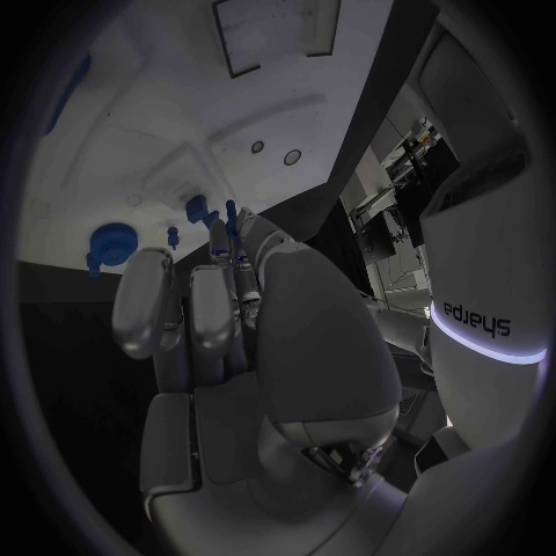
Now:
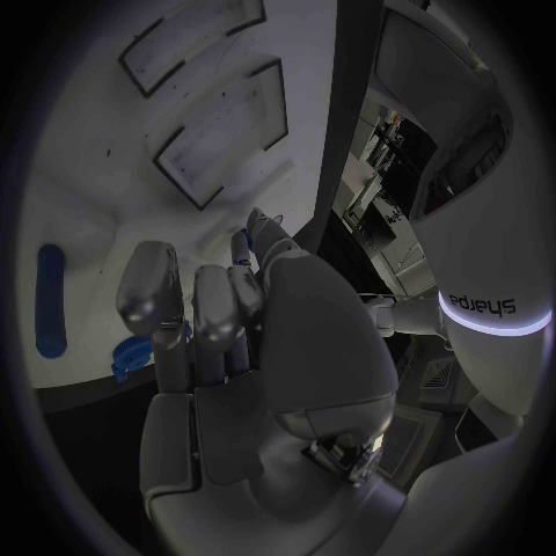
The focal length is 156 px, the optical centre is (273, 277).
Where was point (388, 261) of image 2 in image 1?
[381, 276]
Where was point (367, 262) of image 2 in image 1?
[362, 267]
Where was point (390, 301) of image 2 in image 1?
[379, 305]
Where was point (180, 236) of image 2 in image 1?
[198, 112]
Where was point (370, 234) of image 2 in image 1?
[371, 241]
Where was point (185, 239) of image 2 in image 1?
[202, 119]
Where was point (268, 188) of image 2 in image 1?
[296, 108]
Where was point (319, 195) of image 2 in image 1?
[338, 158]
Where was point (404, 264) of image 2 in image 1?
[396, 285]
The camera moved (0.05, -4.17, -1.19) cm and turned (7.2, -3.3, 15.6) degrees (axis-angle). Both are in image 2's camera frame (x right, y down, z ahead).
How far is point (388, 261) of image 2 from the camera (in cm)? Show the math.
In image 1: (381, 276)
Lens distortion: too large to triangulate
Depth by eye ≈ 325.6 cm
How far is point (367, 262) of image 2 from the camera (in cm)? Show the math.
In image 1: (362, 267)
Lens distortion: too large to triangulate
Depth by eye ≈ 118.9 cm
